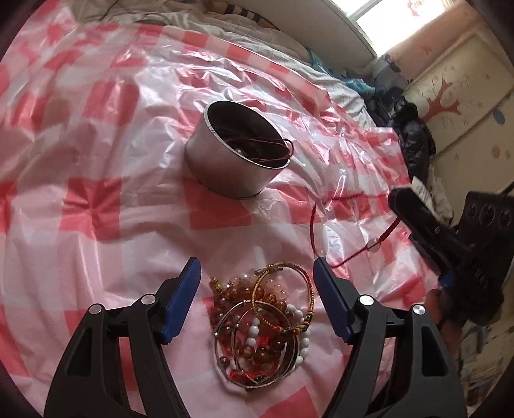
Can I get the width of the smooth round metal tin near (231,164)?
around 8.6 cm
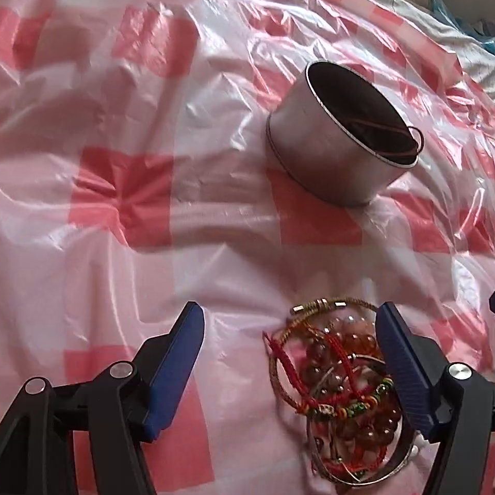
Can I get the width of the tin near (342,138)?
around 8.7 cm
